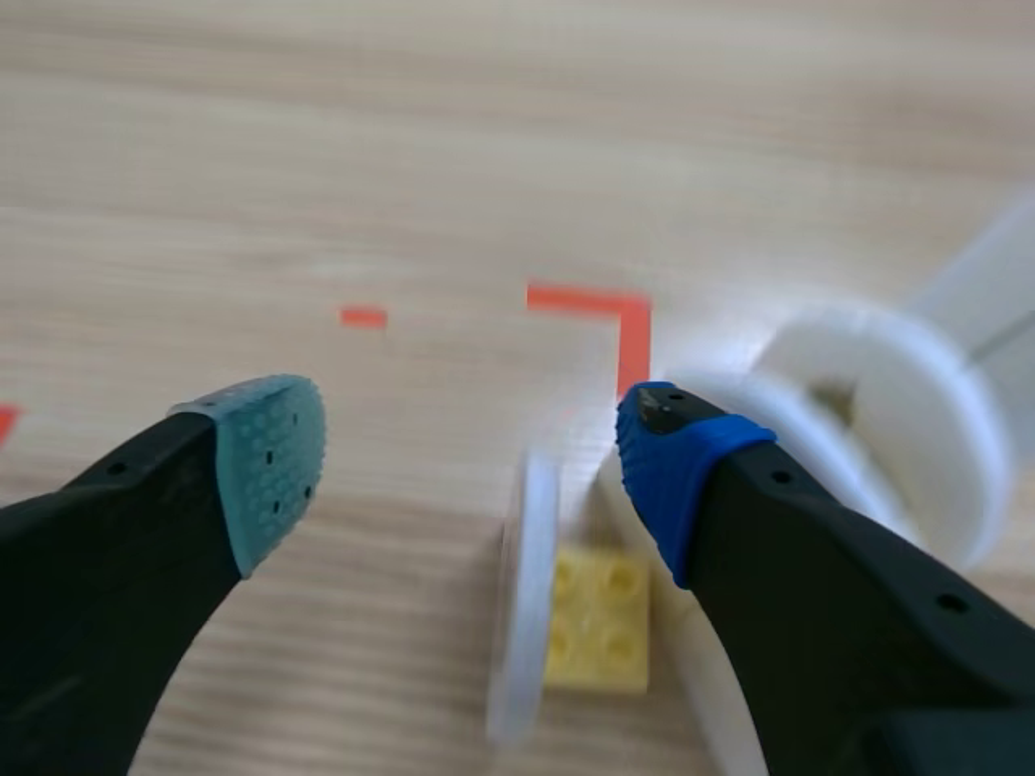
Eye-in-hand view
Operator: How wide should I open the fingers to get around the yellow studded brick seen at (602,616)? Roughly is fine. Say it as you would aloud.
Robot: Twenty-six millimetres.
Operator: Checking: how far is the yellow studded brick seen at (602,616) from my camera right now? Roughly is fine. Say it as you would aloud.
Robot: One hundred seventy millimetres.
Operator: How much length does the yellow studded brick seen at (602,616) have? Roughly is fine. Say it as you would aloud.
Robot: Thirty-eight millimetres.
